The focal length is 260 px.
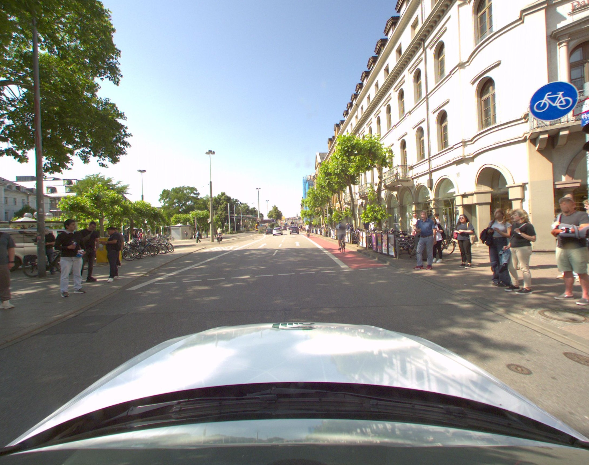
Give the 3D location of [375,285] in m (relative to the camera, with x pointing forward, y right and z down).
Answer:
(6.43, 1.97, 1.28)

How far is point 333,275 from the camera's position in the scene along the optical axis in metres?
7.88

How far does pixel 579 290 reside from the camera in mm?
4649

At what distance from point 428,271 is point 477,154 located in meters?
7.97

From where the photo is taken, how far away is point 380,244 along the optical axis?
12.3m

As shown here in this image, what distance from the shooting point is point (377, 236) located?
12482 mm

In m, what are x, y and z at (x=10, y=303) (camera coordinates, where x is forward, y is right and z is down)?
(5.33, -5.88, 1.46)

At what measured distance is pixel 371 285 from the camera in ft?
21.2

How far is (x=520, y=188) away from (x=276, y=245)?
15.0 m

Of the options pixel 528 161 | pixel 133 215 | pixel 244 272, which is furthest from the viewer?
pixel 133 215

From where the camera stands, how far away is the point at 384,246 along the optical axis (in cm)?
1163

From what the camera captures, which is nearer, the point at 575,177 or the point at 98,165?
the point at 575,177

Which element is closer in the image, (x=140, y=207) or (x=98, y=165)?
(x=98, y=165)

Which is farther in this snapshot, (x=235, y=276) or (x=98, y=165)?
(x=98, y=165)

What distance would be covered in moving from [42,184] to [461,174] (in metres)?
18.3

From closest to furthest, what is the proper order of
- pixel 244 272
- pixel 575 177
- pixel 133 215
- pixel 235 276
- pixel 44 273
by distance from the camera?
pixel 235 276 < pixel 244 272 < pixel 44 273 < pixel 575 177 < pixel 133 215

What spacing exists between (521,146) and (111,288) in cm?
1514

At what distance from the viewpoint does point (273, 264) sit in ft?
33.9

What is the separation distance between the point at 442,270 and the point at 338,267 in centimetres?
318

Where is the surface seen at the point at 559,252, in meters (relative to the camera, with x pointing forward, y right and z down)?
(4.78, 4.75, 0.35)

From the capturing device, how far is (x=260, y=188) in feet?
239

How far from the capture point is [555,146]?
951cm

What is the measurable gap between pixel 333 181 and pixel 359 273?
1683 cm
